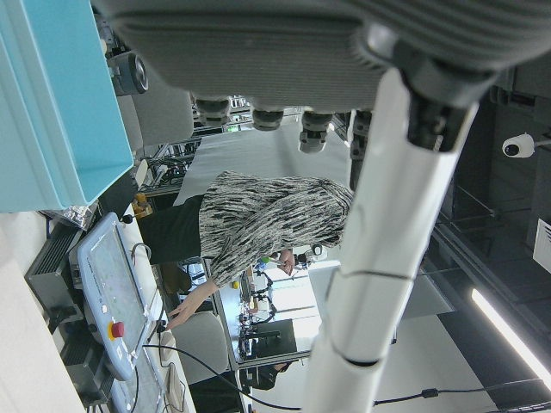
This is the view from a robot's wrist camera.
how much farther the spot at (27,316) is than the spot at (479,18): 19.1 inches.
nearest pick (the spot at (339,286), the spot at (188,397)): The spot at (339,286).
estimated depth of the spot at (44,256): 28.1 inches.
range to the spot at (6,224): 25.3 inches.
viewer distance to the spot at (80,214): 31.0 inches.
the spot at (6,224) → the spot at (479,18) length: 29.5 inches.
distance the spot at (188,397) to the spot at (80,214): 41.2 inches.
